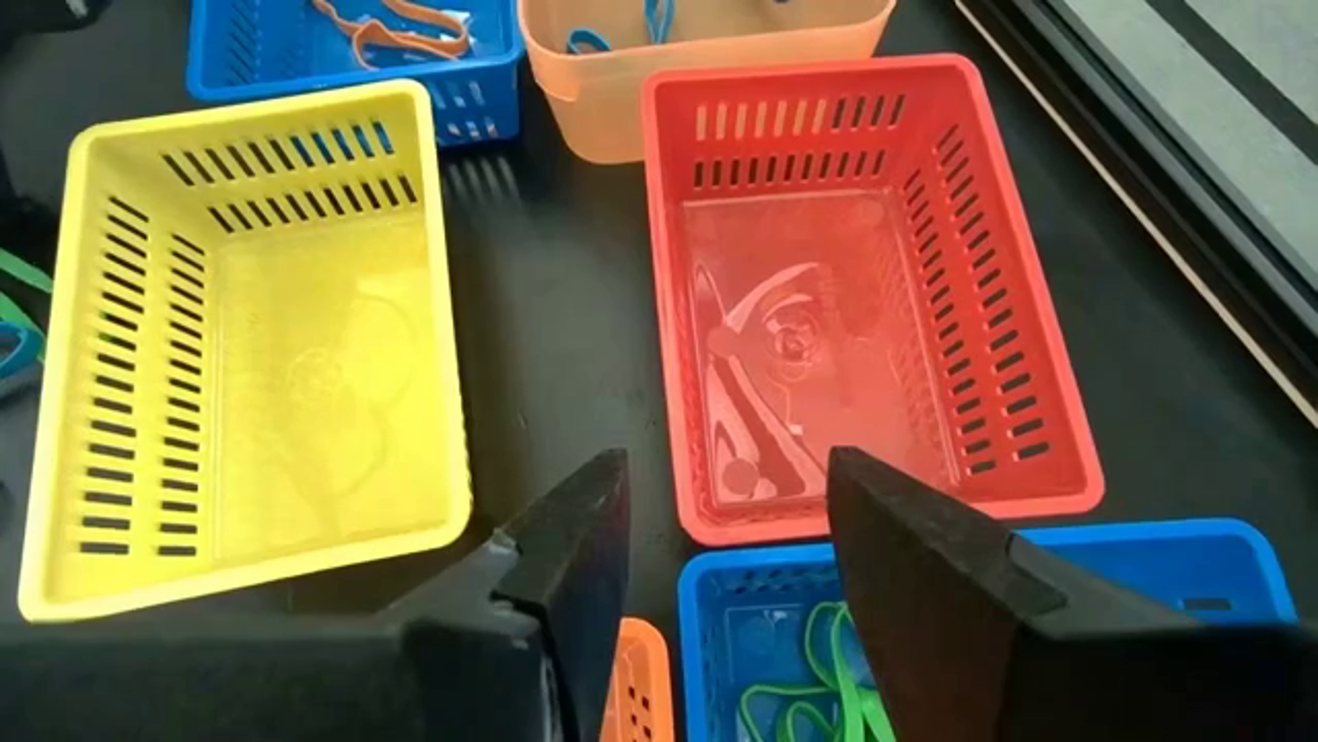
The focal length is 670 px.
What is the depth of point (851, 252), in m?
0.261
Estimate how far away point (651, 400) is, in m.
0.245
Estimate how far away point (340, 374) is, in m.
0.243
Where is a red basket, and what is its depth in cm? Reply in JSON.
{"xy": [865, 289], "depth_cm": 25.5}
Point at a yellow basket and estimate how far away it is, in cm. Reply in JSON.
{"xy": [250, 339], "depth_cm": 24.7}
